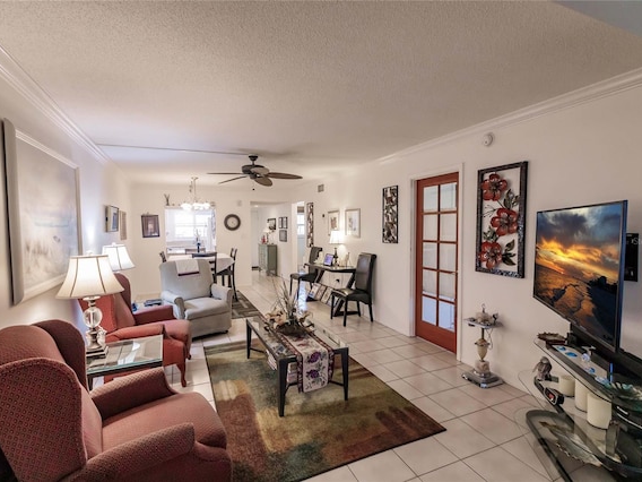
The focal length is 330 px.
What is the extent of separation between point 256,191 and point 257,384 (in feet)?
18.1

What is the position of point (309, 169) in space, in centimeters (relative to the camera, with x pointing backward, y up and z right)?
(-532, 116, -20)

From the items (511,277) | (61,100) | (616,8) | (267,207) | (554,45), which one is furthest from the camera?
(267,207)

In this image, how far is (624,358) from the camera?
1.74 meters

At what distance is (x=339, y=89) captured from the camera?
2244 millimetres

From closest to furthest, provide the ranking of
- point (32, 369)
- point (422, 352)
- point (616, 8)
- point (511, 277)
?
1. point (32, 369)
2. point (616, 8)
3. point (511, 277)
4. point (422, 352)

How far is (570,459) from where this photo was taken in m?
1.93

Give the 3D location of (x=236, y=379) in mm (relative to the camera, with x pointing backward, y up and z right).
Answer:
(-3057, -1291, -787)

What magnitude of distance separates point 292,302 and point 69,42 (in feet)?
7.63

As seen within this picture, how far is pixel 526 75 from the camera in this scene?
2091 mm

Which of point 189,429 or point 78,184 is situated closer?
point 189,429

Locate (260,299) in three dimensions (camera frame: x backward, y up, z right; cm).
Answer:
(-640, -113, -118)

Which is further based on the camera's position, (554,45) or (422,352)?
(422,352)

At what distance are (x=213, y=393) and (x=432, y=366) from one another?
215 cm

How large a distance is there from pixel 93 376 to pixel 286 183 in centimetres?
565

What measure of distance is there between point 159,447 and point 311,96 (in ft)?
7.27

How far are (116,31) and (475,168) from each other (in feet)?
9.88

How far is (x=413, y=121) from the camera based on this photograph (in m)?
2.99

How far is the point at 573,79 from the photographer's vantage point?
216 cm

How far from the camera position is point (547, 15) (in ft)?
4.91

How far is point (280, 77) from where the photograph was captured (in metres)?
2.04

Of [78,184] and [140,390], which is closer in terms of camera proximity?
[140,390]

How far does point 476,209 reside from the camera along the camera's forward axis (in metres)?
3.24
